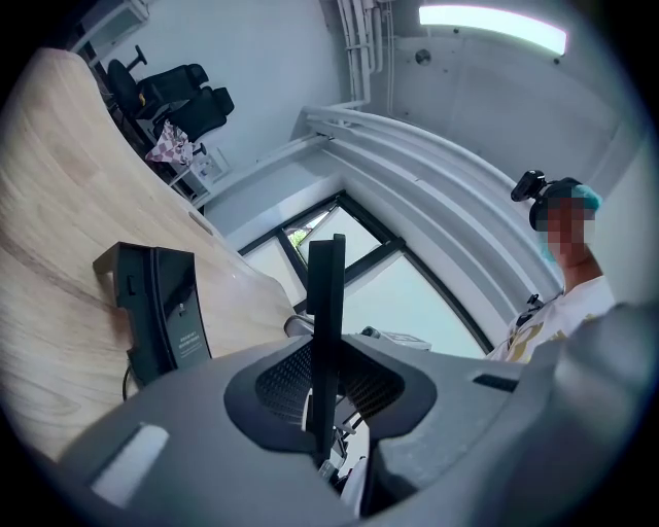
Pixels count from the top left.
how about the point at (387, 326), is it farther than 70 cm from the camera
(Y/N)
Y.
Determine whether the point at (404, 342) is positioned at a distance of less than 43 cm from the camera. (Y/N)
Y.
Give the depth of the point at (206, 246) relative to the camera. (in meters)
About 0.418 m.
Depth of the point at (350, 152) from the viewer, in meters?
About 1.586 m.
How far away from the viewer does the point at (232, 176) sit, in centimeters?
About 160.0 cm.
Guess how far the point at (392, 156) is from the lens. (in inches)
About 42.8 in.
